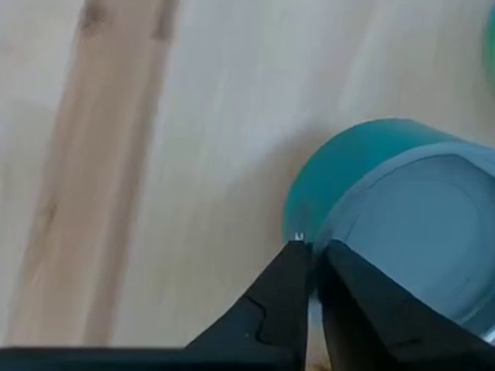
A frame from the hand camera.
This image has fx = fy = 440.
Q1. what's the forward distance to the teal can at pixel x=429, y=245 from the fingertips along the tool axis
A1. Approximately 2.8 cm.

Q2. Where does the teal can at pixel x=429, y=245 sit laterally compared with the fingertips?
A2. 3.8 cm right.

